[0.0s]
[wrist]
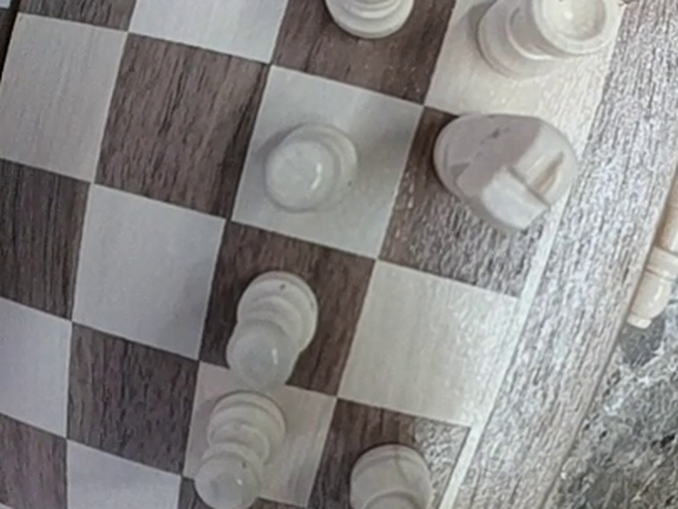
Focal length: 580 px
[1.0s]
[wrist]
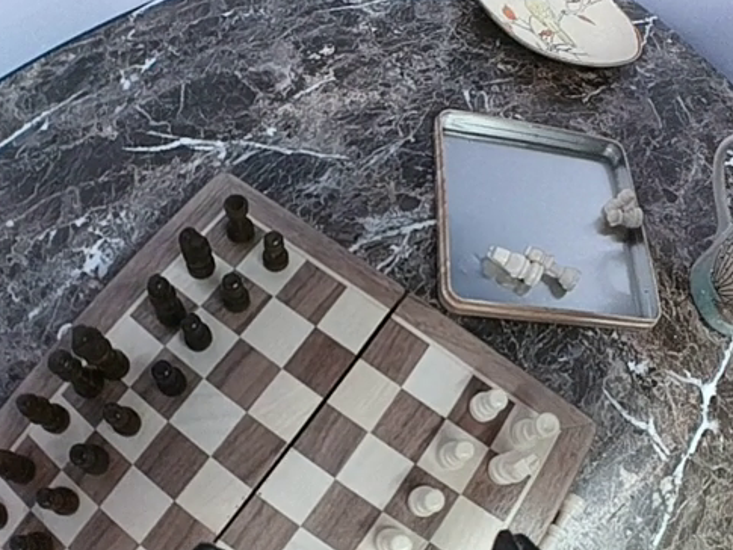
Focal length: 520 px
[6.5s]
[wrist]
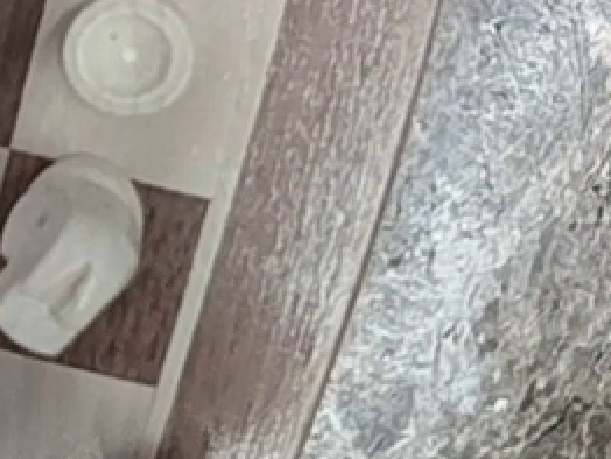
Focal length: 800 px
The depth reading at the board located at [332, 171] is 11.7 centimetres.
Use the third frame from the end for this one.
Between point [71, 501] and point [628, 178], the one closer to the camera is point [628, 178].
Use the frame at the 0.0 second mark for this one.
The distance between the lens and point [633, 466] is 14.6 centimetres.
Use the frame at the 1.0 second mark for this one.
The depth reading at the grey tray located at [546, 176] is 39.5 centimetres.
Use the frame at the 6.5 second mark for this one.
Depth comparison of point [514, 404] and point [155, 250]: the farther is point [514, 404].
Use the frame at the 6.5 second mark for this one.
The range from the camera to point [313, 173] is 11.6 centimetres.
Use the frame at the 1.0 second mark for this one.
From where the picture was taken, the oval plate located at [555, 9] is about 49.9 centimetres away.
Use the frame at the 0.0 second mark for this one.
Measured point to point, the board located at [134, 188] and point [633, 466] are 15.2 centimetres apart.
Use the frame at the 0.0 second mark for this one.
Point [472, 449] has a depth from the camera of 11.9 centimetres.
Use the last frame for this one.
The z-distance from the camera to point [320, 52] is 11.2 centimetres.
